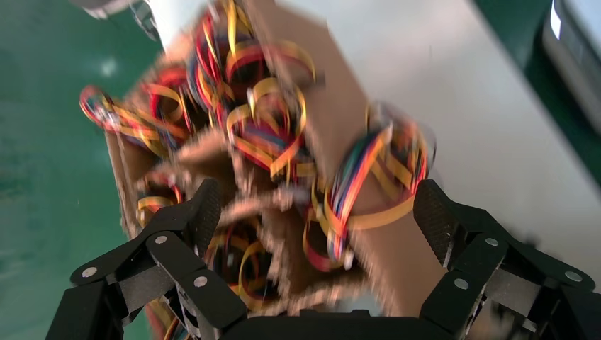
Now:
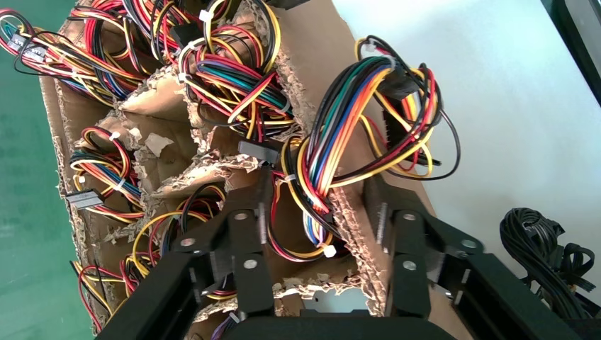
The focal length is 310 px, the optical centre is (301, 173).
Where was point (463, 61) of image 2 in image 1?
[446, 105]
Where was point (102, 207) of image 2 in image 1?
hidden
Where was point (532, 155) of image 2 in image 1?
[510, 181]
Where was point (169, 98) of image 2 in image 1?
[215, 152]
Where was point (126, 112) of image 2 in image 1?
[180, 163]
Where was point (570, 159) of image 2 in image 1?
[541, 183]
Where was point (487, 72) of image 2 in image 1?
[467, 114]
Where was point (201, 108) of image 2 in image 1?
[243, 161]
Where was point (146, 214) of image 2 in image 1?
hidden
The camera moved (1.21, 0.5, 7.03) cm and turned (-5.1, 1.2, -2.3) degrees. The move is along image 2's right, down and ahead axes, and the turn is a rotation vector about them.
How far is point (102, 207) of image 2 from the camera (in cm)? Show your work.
Same point in image 1: hidden, so can't triangulate
Depth by eye ≈ 25.0 cm
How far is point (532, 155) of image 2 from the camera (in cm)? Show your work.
Same point in image 1: (510, 181)
Lens distortion: small
With the camera's turn undone = (510, 181) rotated by (5.1, -1.2, 2.3) degrees = (501, 162)
Shift in x = 501 - 532 = -31 px
Pixels from centre = 501 - 301 = 200 px
Depth = (focal length · move right - pixels from centre · move ahead) / shift = (310 · 1.21 - 200 · 7.03) / (-31) = (375.1 - 1406) / (-31) = -1030.9 / (-31) = 33.3 cm
